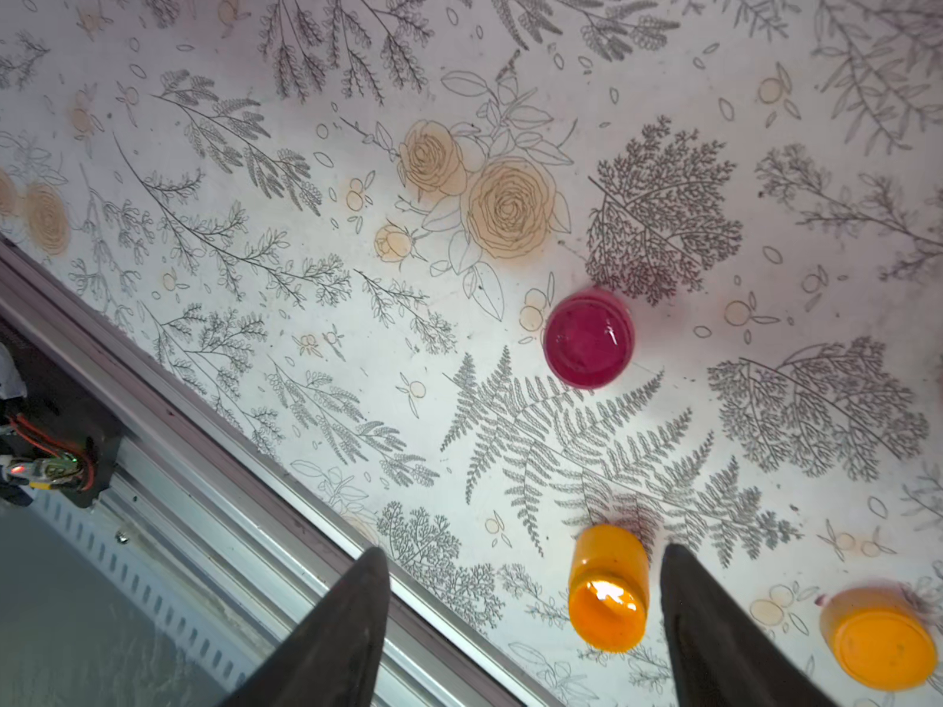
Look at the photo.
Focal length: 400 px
If the orange lid and the pink jar @ (588, 339) traded places, would the pink jar @ (588, 339) then be on the right or left of the orange lid in the photo? Format: JSON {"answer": "right"}
A hand sweeping in sideways from the left side of the frame would come level with which one first, the orange lid or the orange jar @ (609, 590)? Format: JSON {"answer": "the orange jar"}
